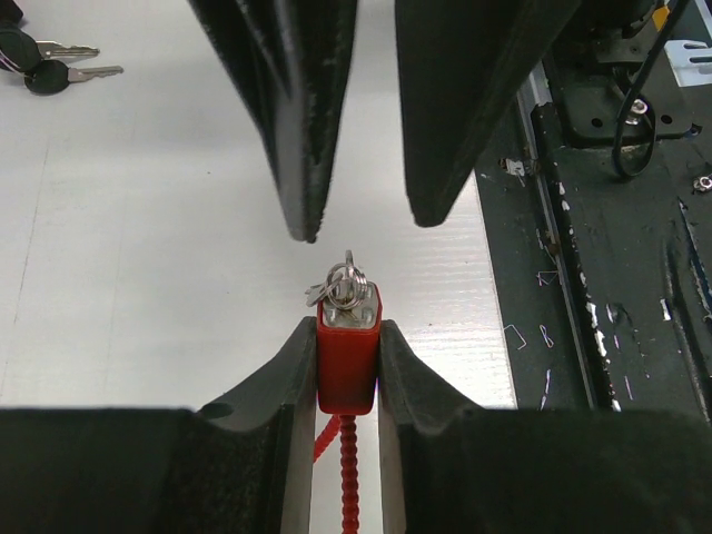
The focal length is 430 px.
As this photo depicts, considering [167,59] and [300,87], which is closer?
[300,87]

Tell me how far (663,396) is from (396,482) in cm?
17.8

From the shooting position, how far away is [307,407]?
0.11 m

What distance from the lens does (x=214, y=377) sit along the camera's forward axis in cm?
20.2

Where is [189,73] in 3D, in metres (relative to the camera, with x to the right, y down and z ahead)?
(-0.102, -0.120, 0.259)

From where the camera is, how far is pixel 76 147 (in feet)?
0.79

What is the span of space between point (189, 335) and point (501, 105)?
0.567 ft

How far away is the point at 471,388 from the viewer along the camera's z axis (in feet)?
0.66

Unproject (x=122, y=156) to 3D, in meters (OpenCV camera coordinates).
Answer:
(-0.132, -0.065, 0.240)

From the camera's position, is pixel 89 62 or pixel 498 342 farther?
pixel 89 62

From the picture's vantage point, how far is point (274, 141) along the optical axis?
99mm

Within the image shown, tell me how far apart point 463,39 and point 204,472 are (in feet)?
0.32

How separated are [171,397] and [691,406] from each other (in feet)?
0.79

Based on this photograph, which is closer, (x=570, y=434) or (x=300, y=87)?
(x=570, y=434)

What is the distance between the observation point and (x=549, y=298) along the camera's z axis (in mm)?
233

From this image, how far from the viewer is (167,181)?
9.25 inches

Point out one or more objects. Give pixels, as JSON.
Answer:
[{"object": "ring", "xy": [343, 288]}]

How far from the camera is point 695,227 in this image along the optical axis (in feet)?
0.74
